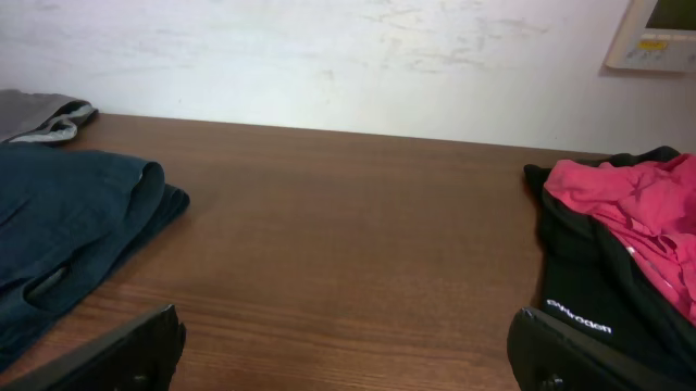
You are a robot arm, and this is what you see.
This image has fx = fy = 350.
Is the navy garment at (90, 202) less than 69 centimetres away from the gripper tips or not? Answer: Yes.
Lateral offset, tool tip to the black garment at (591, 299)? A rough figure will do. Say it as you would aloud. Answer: Right twenty-two centimetres.
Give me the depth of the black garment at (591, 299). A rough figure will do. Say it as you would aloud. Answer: Thirty-two centimetres.
